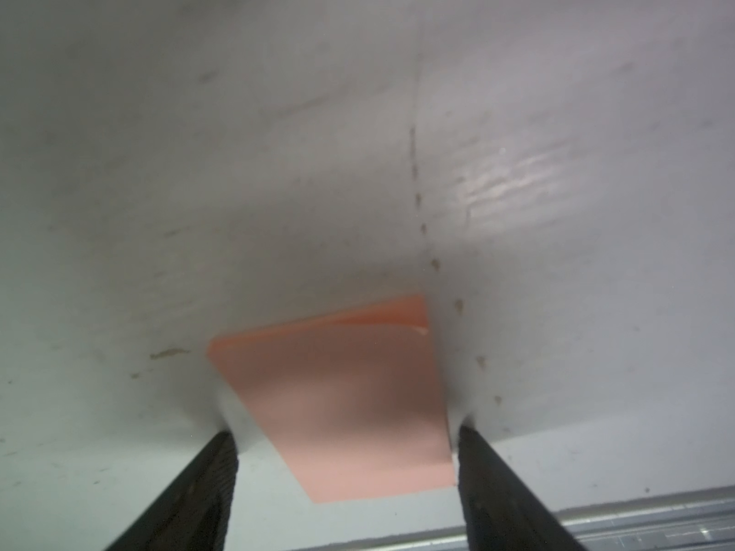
> Find the distance between the spot at (x=85, y=62) and the salmon note located at (x=339, y=410). In cm, please. Just the number.
8.3
> Q: distance between the spot at (x=283, y=460) and the spot at (x=153, y=393)? In cm, please. Just the number.
4.3
> whether the salmon note located at (x=339, y=410) is farther from the viewer than the spot at (x=551, y=479)
Reply YES or NO.
NO
> Quick one: depth of the spot at (x=273, y=467)? In cm, please. Just the number.
10.0
> Estimate how far the spot at (x=273, y=467) lies from the spot at (x=712, y=324) in the physical scene. In cm, please. Just the number.
12.1
